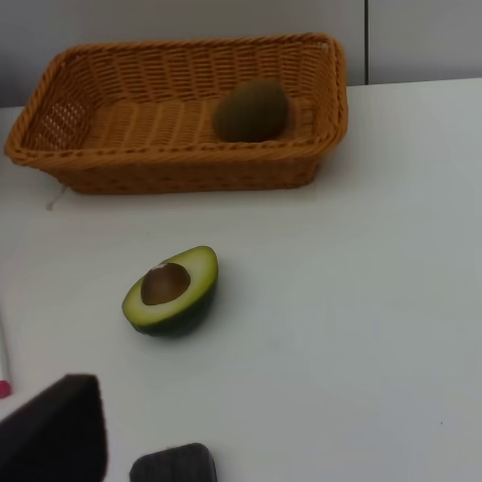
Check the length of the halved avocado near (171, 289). 8 centimeters
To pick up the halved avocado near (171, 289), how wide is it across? 5 centimeters
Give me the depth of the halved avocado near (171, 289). 44 centimeters
